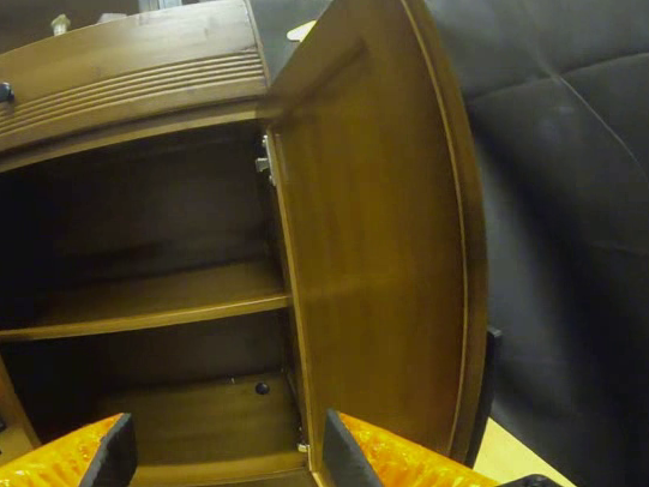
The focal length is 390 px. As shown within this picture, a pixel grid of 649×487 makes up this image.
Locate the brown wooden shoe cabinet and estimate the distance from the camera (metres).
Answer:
(58, 100), 0.291 metres

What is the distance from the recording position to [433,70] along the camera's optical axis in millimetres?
108

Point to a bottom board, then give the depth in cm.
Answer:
(203, 431), 57.8 cm

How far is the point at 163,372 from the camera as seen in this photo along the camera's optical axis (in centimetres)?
78.0

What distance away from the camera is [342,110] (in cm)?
18.4

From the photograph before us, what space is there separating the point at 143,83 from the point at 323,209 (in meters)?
0.238

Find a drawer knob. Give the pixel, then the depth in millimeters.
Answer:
[1,91], 259 millimeters

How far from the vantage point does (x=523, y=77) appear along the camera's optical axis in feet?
2.396

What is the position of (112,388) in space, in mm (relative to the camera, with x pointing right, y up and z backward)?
(-481, -391, -740)

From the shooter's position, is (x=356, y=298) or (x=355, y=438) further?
(x=356, y=298)

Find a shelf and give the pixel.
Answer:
(142,299)

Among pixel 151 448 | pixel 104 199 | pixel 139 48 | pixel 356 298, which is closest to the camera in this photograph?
pixel 356 298

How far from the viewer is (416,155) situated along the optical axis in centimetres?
13.3

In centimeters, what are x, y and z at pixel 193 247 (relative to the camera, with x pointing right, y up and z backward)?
(-26.3, -0.9, -74.3)

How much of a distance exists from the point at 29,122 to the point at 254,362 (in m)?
0.737

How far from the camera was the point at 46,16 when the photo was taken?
1.828 feet

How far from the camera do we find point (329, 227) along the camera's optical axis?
0.253 metres

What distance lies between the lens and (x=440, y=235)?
129 mm

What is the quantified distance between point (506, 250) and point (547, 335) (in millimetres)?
270

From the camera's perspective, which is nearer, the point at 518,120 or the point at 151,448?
the point at 151,448

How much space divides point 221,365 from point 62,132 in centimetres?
69.0
